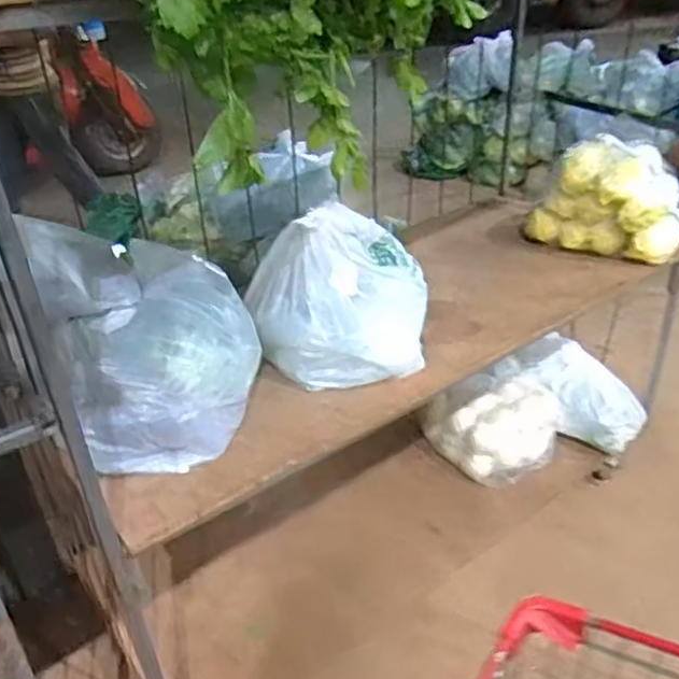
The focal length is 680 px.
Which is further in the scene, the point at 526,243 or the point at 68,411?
the point at 526,243

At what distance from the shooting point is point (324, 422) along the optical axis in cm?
113.0

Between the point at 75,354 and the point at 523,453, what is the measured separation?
3.932 ft

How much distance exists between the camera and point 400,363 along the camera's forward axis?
123.8cm

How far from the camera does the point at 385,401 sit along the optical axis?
3.861 feet

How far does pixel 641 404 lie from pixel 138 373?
1.50 metres

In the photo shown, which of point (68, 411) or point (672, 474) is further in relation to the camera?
point (672, 474)

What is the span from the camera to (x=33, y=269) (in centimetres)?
111.2

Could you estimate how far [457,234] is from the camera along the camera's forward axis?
6.196 feet

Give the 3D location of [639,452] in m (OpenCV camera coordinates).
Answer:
(0.890, 0.335, 2.008)

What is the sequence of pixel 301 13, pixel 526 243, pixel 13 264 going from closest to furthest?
pixel 301 13 < pixel 13 264 < pixel 526 243

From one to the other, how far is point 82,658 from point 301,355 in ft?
3.17

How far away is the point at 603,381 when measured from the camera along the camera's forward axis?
76.06 inches

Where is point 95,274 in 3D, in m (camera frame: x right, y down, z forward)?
(-0.409, -0.108, 1.148)

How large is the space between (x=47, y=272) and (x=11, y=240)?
45.9 centimetres

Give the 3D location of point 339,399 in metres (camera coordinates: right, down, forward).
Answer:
(0.000, 0.105, 1.187)

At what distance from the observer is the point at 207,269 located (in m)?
1.20

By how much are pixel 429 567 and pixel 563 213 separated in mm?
918

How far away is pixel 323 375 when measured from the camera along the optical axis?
1.21 metres

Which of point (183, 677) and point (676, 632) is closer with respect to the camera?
point (183, 677)

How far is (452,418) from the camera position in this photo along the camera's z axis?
1865mm

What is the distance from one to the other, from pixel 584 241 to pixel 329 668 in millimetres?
1172

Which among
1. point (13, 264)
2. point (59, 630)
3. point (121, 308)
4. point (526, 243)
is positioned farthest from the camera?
point (526, 243)
